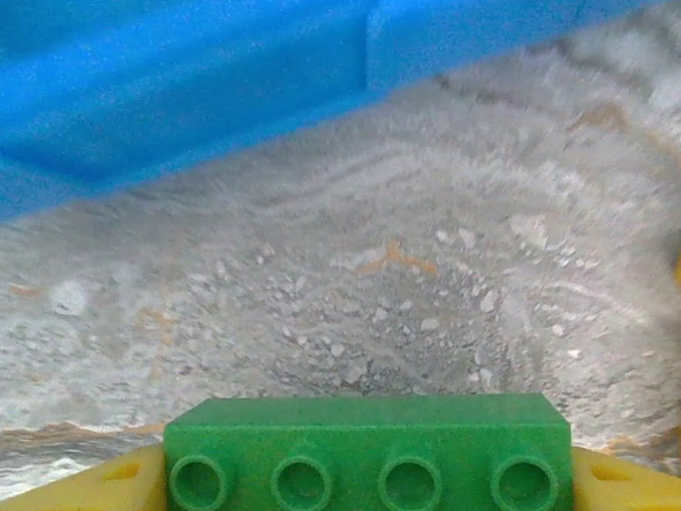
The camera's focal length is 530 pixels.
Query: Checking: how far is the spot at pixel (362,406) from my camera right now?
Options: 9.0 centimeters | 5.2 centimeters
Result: 9.0 centimeters
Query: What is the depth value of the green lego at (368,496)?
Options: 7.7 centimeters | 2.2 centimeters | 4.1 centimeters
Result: 7.7 centimeters
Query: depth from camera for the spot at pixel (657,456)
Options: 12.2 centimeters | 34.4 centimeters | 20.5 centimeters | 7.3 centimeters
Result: 12.2 centimeters
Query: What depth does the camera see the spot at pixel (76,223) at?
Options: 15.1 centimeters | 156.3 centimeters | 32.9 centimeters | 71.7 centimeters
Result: 15.1 centimeters
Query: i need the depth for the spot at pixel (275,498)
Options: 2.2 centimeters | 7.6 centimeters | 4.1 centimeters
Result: 7.6 centimeters
